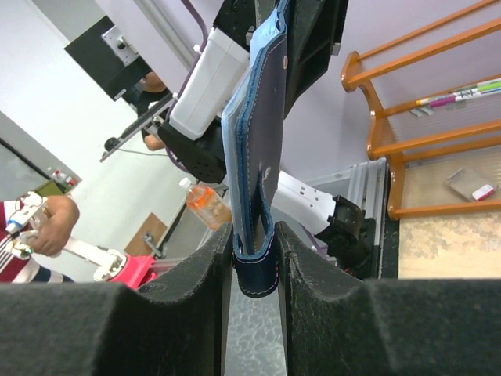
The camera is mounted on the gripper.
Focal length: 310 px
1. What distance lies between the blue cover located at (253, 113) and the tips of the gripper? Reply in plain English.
approx 55 mm
